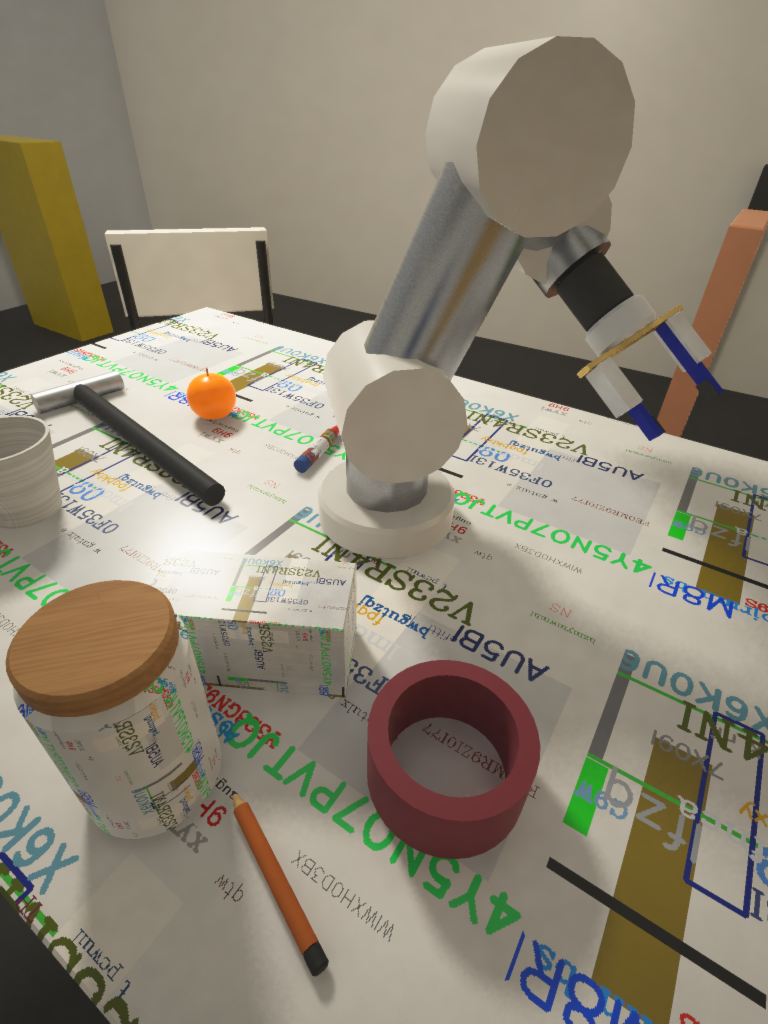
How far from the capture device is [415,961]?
10.59 inches

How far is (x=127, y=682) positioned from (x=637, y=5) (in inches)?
124.34

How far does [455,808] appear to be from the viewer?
281mm

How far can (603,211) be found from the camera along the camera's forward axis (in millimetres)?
537

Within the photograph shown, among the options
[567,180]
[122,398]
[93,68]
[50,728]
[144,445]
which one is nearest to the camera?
[50,728]

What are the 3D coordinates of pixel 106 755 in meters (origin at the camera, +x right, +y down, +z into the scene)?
(-0.129, 0.113, 0.251)

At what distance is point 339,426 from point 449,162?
0.654 feet

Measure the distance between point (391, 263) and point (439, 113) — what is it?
10.569 feet

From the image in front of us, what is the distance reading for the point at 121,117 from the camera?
12.169ft

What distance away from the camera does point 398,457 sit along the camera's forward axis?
1.462ft

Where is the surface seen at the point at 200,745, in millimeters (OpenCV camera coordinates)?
(-102, 129, 300)

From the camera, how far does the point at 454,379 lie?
82.6cm

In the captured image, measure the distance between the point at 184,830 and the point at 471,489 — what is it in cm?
40.9

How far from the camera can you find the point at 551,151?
333 millimetres

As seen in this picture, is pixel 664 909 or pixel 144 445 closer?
pixel 664 909

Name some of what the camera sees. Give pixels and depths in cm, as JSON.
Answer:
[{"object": "marker", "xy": [316, 449], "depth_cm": 62.3}]

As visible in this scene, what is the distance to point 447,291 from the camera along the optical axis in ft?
1.282

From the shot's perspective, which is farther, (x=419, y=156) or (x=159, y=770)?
(x=419, y=156)
